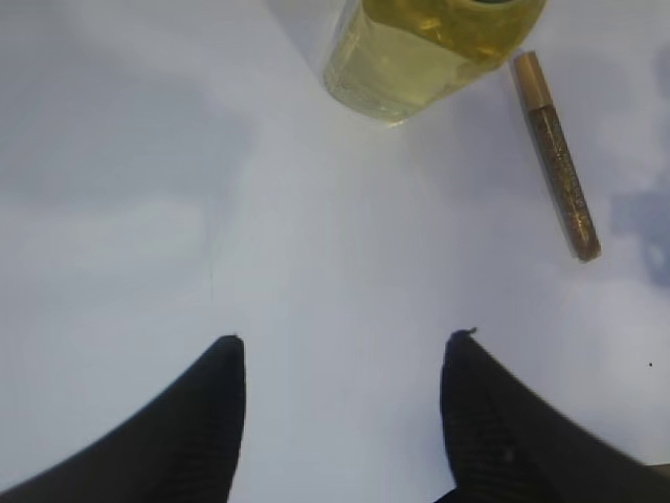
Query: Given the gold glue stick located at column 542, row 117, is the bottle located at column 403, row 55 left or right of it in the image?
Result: left
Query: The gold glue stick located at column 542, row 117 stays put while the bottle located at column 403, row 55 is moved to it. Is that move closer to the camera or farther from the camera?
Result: farther
